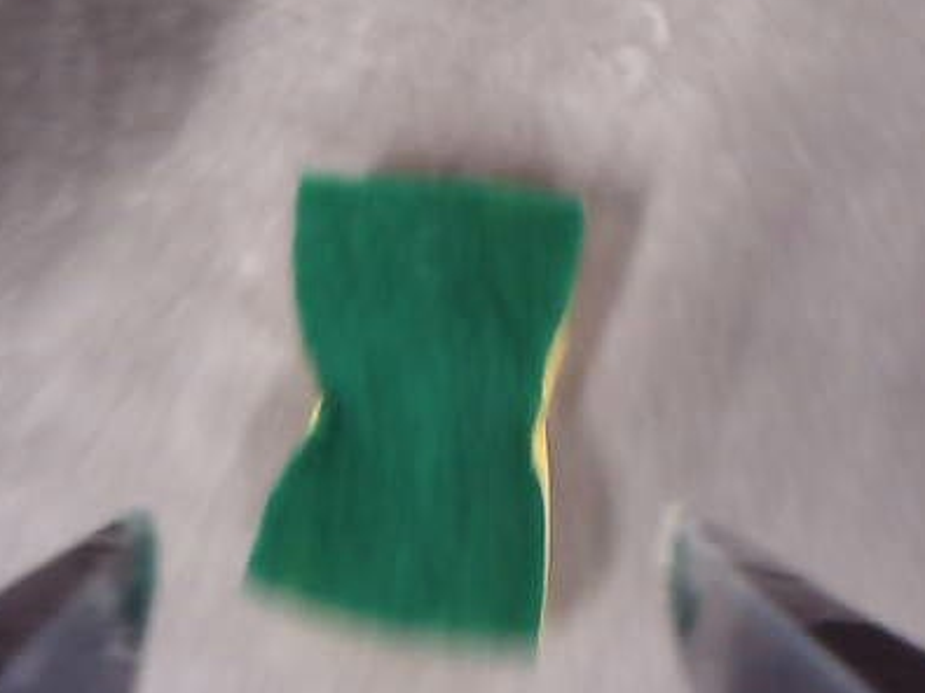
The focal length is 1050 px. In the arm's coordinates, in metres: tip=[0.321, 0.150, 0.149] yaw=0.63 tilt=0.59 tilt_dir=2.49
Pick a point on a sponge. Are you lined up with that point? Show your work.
Sponge: at (403, 523)
Where the gripper would land: (507, 568)
Error right in the image: about -0.023 m
Error up in the image: about 0.009 m
Image right, in the arm's axes = (cos(yaw), sin(yaw)) = (cos(0.63), sin(0.63)) = (0.808, 0.589)
Image up, in the arm's axes = (-sin(yaw), cos(yaw)) = (-0.589, 0.808)
Move = error right * image right + error up * image up = -0.023 * (0.808, 0.589) + 0.009 * (-0.589, 0.808) = (-0.024, -0.006) m
Target = tip + move = (0.321, 0.150) + (-0.024, -0.006) = (0.297, 0.144) m
Distance to move = sqrt((-0.024)^2 + (-0.006)^2) = 0.025 m
Lined up (within 0.02 m)? 0.025 >= 0.02, so no
